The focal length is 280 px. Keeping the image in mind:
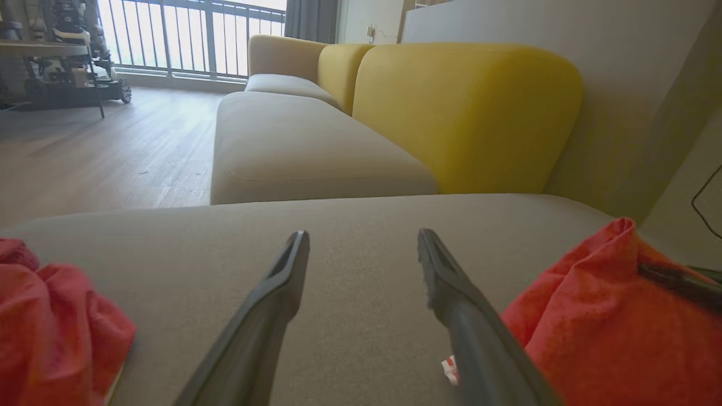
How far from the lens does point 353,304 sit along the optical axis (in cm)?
24.5

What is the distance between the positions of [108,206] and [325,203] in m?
1.000

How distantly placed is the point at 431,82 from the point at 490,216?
58.2cm

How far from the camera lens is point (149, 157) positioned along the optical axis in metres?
1.362

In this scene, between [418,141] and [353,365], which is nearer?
[353,365]

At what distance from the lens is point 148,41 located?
2921 millimetres

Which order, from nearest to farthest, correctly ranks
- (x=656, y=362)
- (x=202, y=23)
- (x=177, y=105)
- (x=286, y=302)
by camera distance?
1. (x=286, y=302)
2. (x=656, y=362)
3. (x=177, y=105)
4. (x=202, y=23)

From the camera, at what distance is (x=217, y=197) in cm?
58.9

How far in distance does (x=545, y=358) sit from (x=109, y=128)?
2341mm

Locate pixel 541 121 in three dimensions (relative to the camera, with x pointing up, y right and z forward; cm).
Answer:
(23.8, 45.4, 68.3)

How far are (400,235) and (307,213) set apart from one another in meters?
0.130

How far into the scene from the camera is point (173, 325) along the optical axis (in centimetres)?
20.5

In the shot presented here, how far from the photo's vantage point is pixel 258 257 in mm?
284

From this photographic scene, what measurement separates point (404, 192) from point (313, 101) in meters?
0.925

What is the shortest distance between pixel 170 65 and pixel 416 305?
4.045 meters

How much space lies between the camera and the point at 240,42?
10.460 feet

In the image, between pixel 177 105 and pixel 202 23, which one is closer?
pixel 177 105

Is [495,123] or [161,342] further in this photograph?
[495,123]

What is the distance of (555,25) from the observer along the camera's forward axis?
77.6cm

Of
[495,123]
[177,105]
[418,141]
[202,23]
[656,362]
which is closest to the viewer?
[656,362]

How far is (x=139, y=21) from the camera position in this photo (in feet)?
9.224

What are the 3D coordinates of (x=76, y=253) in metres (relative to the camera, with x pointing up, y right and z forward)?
(-0.038, -0.285, 0.263)

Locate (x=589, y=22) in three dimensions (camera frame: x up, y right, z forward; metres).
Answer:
(0.508, 0.601, 0.687)
